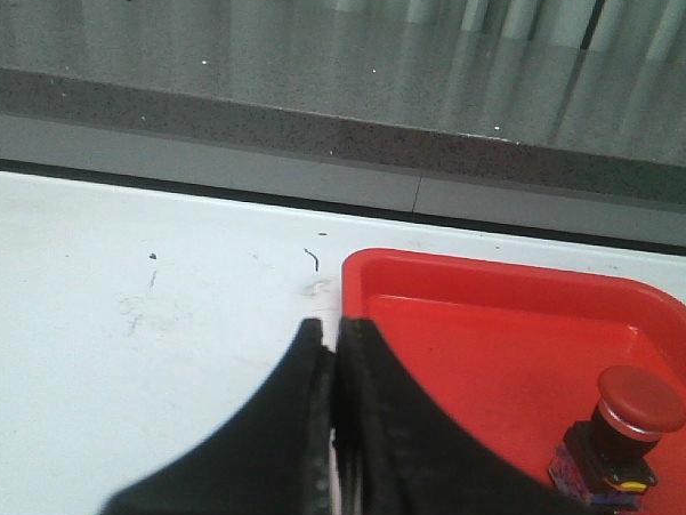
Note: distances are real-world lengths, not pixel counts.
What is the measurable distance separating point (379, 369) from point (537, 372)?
317mm

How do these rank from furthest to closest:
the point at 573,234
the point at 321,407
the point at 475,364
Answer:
the point at 573,234 > the point at 475,364 > the point at 321,407

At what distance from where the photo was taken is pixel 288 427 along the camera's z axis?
0.256 feet

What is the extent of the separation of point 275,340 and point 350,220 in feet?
0.633

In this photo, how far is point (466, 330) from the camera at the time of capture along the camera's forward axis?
0.411 m

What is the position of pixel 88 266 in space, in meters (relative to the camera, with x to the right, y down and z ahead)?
(-0.186, 0.006, 0.412)

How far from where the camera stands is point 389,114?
20.55 inches

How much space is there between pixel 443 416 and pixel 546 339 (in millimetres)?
363

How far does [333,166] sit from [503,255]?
178mm

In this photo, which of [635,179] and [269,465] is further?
[635,179]

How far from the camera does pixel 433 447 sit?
0.074 m

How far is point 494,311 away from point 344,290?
5.21 inches

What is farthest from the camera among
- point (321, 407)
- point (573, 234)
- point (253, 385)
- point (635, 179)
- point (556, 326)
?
point (573, 234)

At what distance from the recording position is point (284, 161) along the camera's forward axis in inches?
20.46

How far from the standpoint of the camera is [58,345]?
13.42 inches

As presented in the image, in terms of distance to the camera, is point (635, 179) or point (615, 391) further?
point (635, 179)

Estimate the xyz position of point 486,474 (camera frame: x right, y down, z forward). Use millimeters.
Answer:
(17, 25, 68)

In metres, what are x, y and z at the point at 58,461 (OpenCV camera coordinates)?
(-0.137, 0.098, 0.277)

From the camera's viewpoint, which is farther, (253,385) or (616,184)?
(616,184)

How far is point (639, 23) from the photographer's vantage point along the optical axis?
103.0cm

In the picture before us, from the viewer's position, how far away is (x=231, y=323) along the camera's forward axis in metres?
0.381

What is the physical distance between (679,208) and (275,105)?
15.61 inches

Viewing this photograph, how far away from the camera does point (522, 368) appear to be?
1.262 ft
